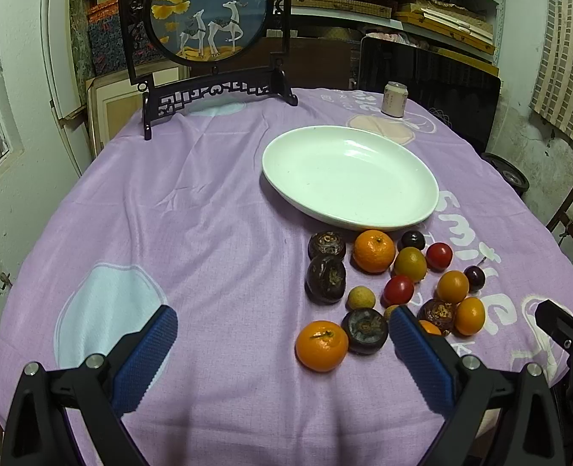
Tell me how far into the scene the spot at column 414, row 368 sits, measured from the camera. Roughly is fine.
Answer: Close to 3 in.
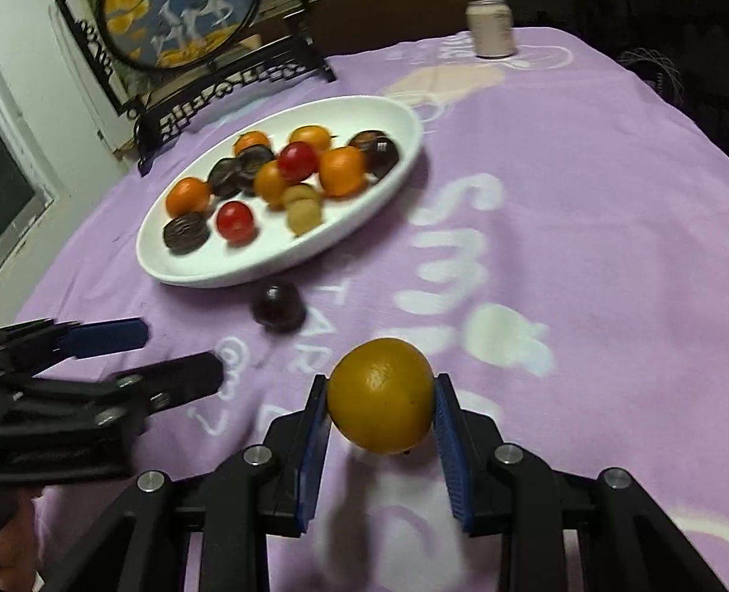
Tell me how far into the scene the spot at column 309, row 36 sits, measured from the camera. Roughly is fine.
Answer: Close to 21 in.
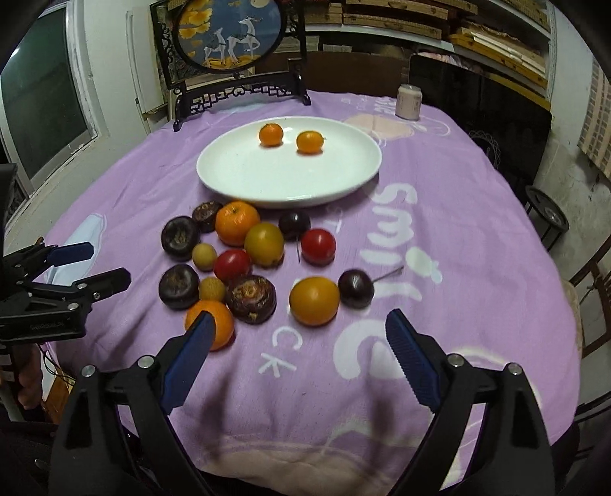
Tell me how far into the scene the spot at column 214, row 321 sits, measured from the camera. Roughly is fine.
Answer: Close to 4 in.
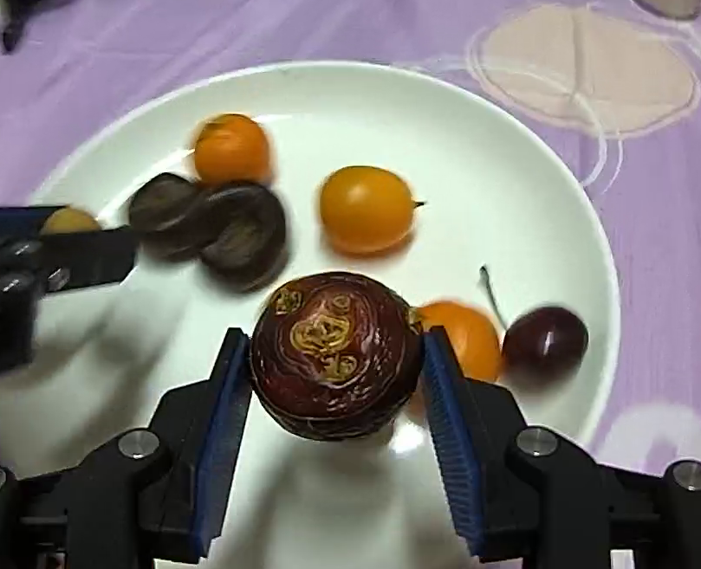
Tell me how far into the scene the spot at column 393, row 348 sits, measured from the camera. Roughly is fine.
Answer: Close to 4 in.
